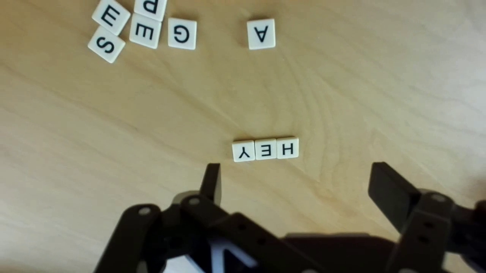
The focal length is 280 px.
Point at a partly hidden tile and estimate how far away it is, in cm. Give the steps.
Pixel: (107, 44)
Opposite edges: (99, 55), (113, 34)
Apparent size = sqrt((113 - 99)**2 + (55 - 34)**2) = 25 px
Actual size ~ 1.8 cm
Depth = focal length * actual size / apparent size = 280 * 1.8 / 25 = 20.2 cm
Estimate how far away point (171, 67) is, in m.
0.21
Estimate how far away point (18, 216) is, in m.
0.27
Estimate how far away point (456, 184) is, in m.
0.27
